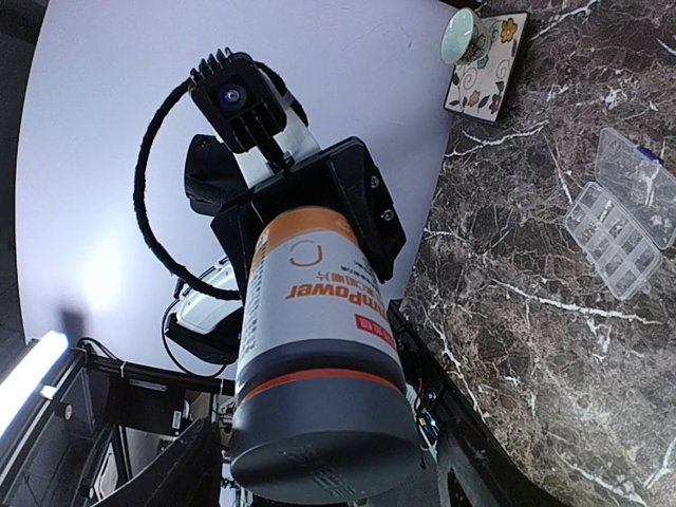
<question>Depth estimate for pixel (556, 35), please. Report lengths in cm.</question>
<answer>About 39.2 cm.</answer>
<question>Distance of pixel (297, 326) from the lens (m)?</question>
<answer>The depth is 0.096 m.</answer>
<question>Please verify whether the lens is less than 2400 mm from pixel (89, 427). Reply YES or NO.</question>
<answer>NO</answer>
